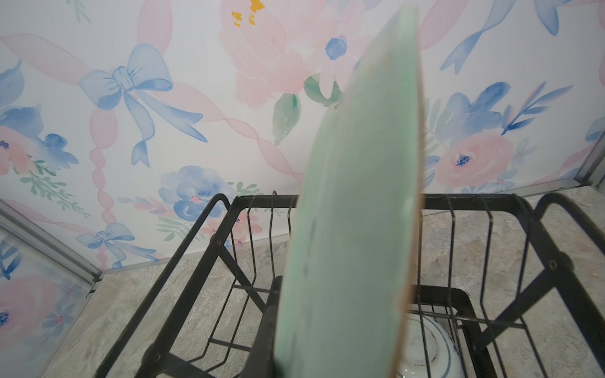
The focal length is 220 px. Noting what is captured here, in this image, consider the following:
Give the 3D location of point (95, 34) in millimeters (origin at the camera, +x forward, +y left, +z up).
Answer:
(298, 284, 199)

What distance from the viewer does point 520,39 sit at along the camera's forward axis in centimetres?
33.6

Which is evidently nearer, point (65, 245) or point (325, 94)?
point (325, 94)

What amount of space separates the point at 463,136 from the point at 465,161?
2.23 inches

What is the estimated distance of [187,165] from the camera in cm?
42.6

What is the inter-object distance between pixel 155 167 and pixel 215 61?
22.9 cm

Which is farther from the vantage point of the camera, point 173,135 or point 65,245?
point 65,245

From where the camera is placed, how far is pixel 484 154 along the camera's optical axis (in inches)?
17.74

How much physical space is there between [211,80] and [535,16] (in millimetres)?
467

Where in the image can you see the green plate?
(355,210)

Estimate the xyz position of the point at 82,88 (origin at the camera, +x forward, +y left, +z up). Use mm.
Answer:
(335, 340, 146)

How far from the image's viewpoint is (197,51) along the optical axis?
0.318 metres

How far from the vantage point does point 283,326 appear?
2.47 inches

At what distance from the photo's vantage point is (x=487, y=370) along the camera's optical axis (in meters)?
0.248

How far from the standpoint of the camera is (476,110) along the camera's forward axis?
15.62 inches

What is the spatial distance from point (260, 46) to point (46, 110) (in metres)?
0.364

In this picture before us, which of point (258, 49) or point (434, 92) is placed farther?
point (434, 92)

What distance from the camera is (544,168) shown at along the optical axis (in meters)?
0.478
